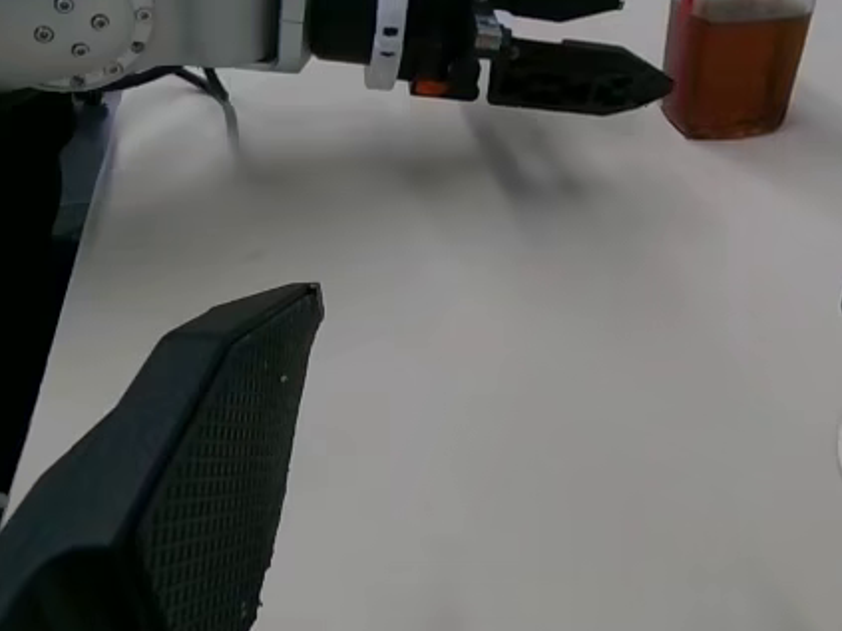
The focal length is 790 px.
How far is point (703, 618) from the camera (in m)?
0.195
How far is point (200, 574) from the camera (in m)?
0.065
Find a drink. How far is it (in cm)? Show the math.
Position in the image: (731, 64)
Edges: (734, 138), (739, 0)
Apparent size = sqrt((739 - 734)^2 + (138 - 0)^2) = 138 px
Physical size: about 6.5 cm
Depth = focal length * physical size / apparent size = 790 * 6.5 / 138 = 37.2 cm
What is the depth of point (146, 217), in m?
0.327
